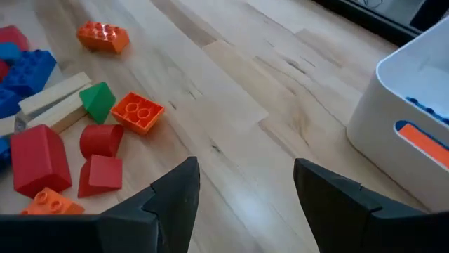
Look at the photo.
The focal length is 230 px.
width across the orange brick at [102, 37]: 36 millimetres
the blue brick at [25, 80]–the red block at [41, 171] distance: 143 millimetres
